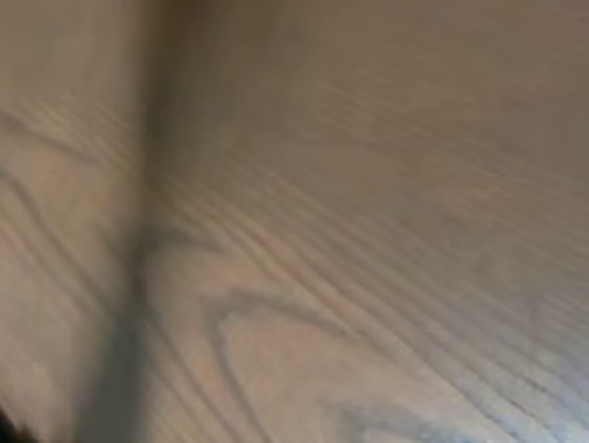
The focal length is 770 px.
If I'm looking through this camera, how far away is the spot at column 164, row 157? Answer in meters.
0.478 m
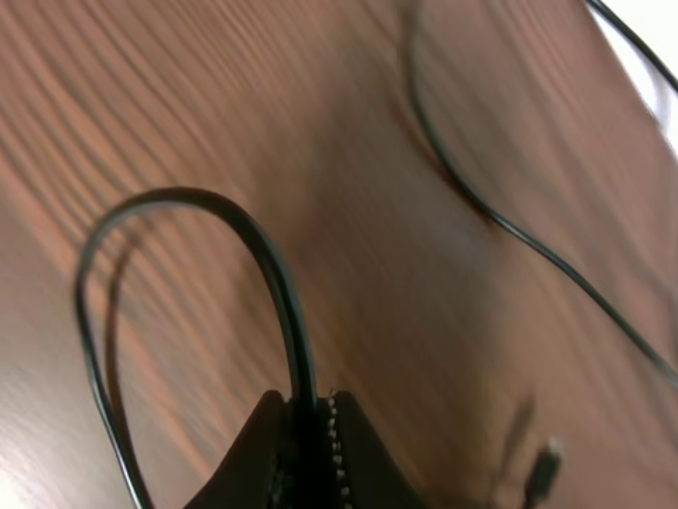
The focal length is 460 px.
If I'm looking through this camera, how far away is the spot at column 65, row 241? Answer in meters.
0.183 m
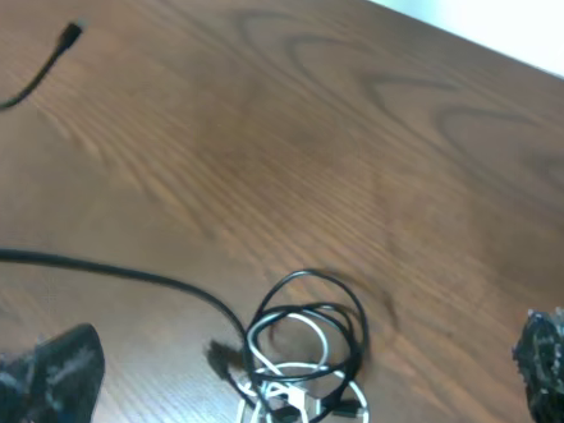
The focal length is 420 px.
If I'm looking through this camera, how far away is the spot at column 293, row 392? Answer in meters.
0.357 m
